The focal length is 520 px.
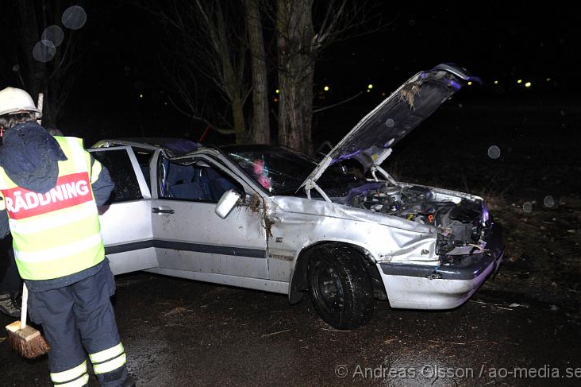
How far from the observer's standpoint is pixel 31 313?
10.4ft

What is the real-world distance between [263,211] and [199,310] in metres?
1.26

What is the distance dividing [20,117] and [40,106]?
63cm

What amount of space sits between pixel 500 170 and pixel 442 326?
290 inches

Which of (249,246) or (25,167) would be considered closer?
(25,167)

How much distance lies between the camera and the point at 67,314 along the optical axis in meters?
3.17

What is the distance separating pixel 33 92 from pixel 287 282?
13.0m

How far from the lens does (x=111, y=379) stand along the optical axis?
3286 mm

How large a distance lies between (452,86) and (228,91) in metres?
6.96

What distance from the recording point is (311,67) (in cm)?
872

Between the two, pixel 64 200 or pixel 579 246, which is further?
pixel 579 246

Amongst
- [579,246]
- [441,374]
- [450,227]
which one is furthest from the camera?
[579,246]

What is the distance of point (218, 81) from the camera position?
11216 millimetres

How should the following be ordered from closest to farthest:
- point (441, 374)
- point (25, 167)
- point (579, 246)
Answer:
point (25, 167) < point (441, 374) < point (579, 246)

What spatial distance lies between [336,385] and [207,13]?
29.3 ft

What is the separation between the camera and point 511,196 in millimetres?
8463

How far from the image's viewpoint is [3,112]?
10.2ft

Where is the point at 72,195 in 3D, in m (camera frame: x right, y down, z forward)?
(-1.33, 0.01, 3.15)

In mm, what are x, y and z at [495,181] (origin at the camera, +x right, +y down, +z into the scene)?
(3812, -222, 9737)

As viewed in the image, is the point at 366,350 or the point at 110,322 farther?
the point at 366,350

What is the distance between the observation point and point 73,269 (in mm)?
3134

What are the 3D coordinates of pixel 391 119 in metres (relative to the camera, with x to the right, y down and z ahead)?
(0.92, -0.67, 4.72)

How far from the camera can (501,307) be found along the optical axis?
4745 mm
